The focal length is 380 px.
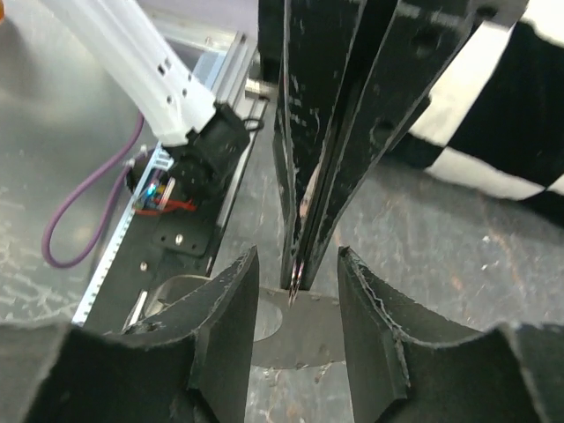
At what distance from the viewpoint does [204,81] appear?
0.618m

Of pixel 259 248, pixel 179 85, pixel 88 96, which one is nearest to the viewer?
pixel 179 85

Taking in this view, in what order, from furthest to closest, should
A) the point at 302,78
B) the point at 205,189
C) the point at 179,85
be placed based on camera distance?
the point at 205,189
the point at 179,85
the point at 302,78

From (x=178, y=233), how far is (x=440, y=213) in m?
0.384

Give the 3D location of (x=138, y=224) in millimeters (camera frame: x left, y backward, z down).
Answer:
(183, -497, 16)

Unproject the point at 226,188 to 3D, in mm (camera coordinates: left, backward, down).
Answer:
(77, -535, -32)

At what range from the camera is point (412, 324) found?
0.243ft

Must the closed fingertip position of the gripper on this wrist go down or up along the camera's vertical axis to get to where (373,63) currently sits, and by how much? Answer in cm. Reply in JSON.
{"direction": "up", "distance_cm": 6.2}

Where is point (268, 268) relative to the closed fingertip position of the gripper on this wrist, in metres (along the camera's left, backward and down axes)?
(0.024, -0.351, 0.057)

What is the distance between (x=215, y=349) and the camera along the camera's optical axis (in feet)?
0.236

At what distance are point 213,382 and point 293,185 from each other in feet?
0.282

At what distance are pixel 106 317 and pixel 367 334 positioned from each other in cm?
43.6

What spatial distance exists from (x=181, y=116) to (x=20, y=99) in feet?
1.086

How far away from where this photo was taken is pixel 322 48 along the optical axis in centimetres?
11.0

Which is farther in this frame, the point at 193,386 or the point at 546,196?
the point at 546,196

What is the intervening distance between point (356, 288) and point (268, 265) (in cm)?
40.7

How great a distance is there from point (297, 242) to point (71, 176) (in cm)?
46.4

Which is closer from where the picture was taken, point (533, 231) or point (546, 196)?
point (546, 196)

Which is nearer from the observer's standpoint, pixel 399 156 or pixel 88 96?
pixel 399 156

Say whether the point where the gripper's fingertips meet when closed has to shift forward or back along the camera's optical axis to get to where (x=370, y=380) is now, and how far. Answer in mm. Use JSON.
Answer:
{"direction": "back", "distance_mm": 72}

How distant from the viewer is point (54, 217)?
48.8 cm

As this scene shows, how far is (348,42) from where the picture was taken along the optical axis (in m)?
0.107

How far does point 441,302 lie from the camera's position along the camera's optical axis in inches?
20.16

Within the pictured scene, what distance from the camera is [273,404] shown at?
431 millimetres

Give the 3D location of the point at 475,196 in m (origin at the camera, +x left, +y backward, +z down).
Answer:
(-0.312, -0.596, -0.025)

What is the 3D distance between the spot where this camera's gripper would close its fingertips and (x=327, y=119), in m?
0.054

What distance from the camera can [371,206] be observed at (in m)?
0.562
